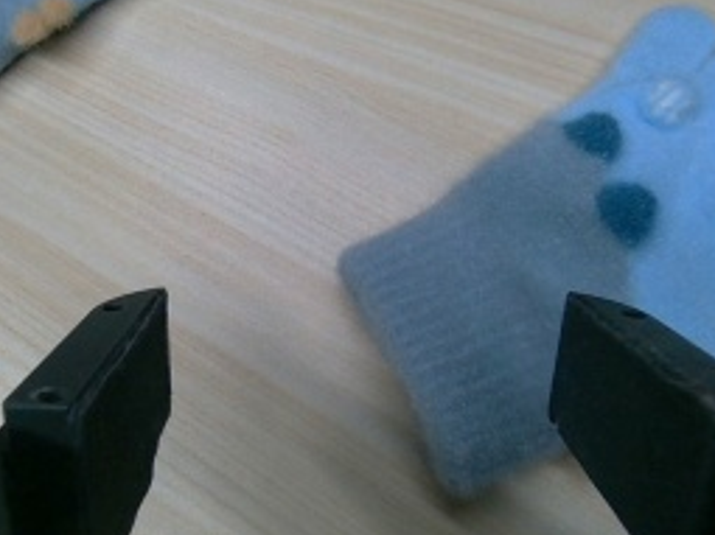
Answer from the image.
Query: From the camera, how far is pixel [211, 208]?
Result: 0.153 meters.
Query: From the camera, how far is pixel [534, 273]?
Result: 0.128 meters.
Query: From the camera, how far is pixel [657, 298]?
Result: 0.127 meters.
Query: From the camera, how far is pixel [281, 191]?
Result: 0.154 meters.
